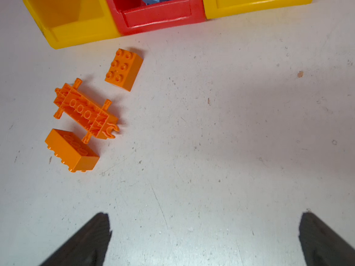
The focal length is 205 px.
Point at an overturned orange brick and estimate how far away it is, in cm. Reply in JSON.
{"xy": [71, 150], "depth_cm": 25.4}
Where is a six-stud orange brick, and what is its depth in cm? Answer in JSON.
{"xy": [124, 69], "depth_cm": 27.5}
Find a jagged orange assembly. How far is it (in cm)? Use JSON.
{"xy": [86, 110], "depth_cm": 27.2}
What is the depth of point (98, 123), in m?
0.263
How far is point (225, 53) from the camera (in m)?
0.265
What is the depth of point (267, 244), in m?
0.204
